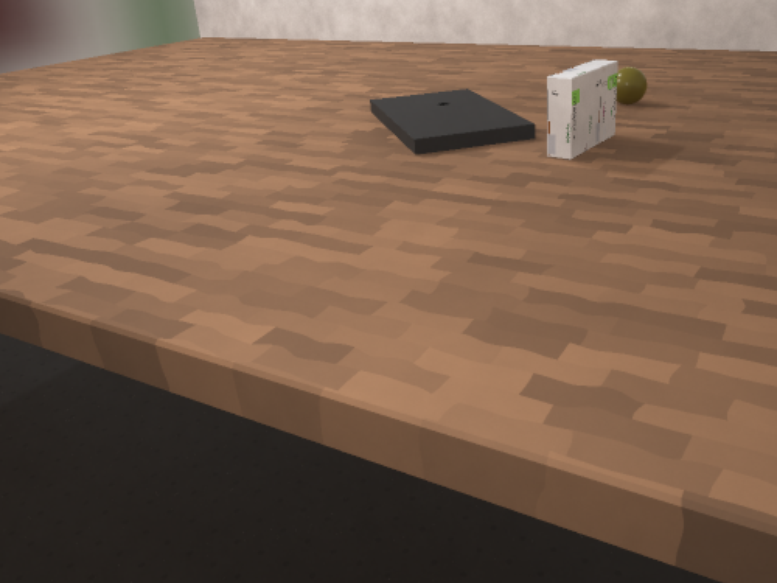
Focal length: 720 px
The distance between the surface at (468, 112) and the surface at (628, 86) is 6.7 inches.
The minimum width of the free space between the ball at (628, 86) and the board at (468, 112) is 4.8 inches.
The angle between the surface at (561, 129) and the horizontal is 90°.
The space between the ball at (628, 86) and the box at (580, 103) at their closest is 4.1 inches.
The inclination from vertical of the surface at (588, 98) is 0°.
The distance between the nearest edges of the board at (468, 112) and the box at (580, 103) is 1.5 inches.
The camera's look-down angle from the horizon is 26°.
